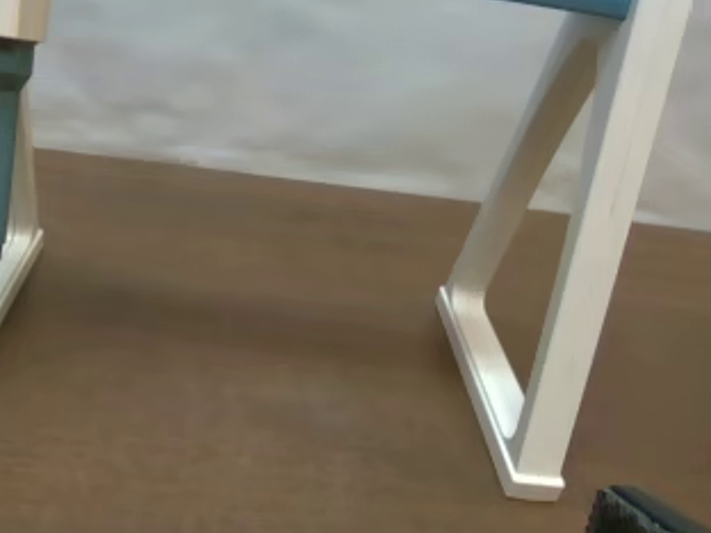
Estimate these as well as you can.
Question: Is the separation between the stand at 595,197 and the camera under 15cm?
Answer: No

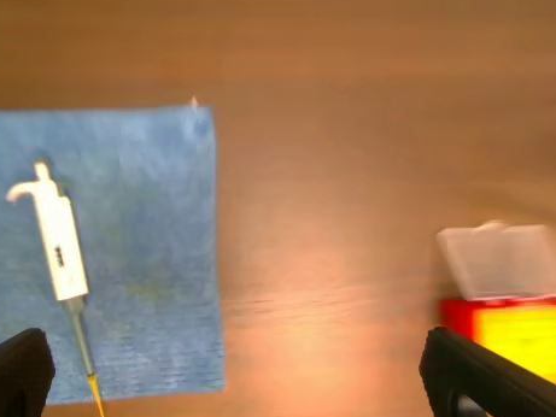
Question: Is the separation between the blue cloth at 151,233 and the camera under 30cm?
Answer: No

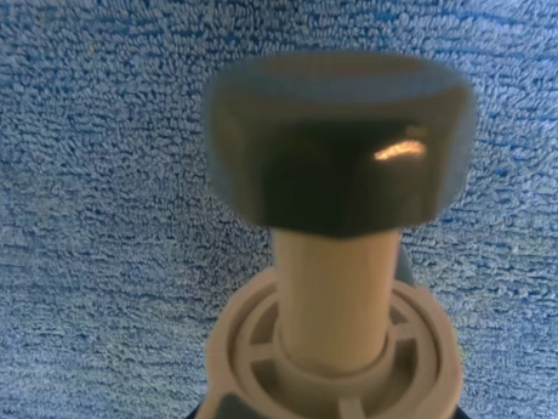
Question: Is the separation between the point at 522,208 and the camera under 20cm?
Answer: Yes

